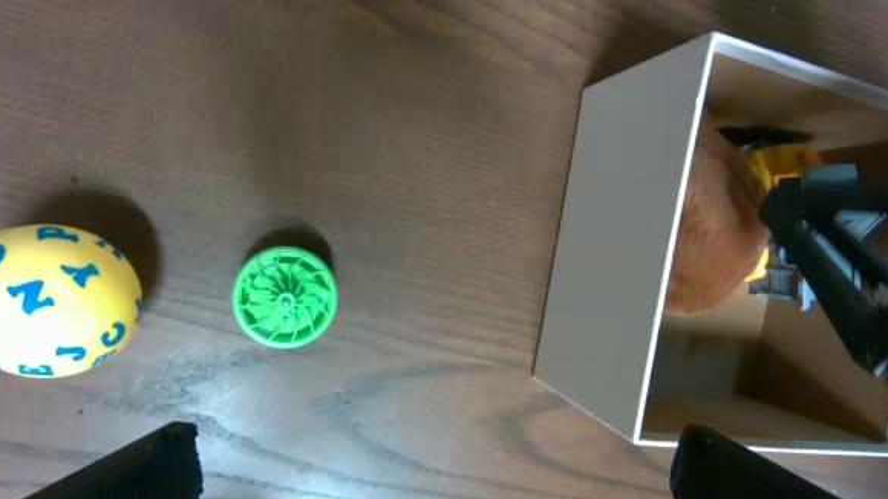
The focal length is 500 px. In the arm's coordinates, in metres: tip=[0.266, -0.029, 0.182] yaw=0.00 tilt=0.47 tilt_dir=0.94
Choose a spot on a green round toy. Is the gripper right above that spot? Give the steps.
Green round toy: pixel (287, 294)
Where the gripper would land: (331, 316)
Gap right in the image: about -0.022 m
Gap up in the image: about 0.012 m
Image right, in the arm's axes = (cos(yaw), sin(yaw)) = (cos(0.00), sin(0.00)) = (1.000, 0.000)
Image up, in the arm's axes = (-sin(yaw), cos(yaw)) = (0.000, 1.000)
Move = gap right * image right + gap up * image up = -0.022 * (1.000, 0.000) + 0.012 * (0.000, 1.000) = (-0.022, 0.012) m
Target = tip + move = (0.266, -0.029) + (-0.022, 0.012) = (0.244, -0.017) m
Distance to move = sqrt((-0.022)^2 + 0.012^2) = 0.025 m
Lined up (within 0.02 m)? 0.025 >= 0.02, so no
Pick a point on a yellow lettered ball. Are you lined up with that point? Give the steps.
Yellow lettered ball: pixel (42, 299)
Where the gripper would land: (331, 316)
Gap right in the image: about -0.114 m
Gap up in the image: about 0.017 m
Image right, in the arm's axes = (cos(yaw), sin(yaw)) = (cos(0.00), sin(0.00)) = (1.000, 0.000)
Image up, in the arm's axes = (-sin(yaw), cos(yaw)) = (0.000, 1.000)
Move = gap right * image right + gap up * image up = -0.114 * (1.000, 0.000) + 0.017 * (0.000, 1.000) = (-0.114, 0.017) m
Target = tip + move = (0.266, -0.029) + (-0.114, 0.017) = (0.152, -0.012) m
Distance to move = sqrt((-0.114)^2 + 0.017^2) = 0.115 m
Lined up (within 0.02 m)? 0.115 >= 0.02, so no
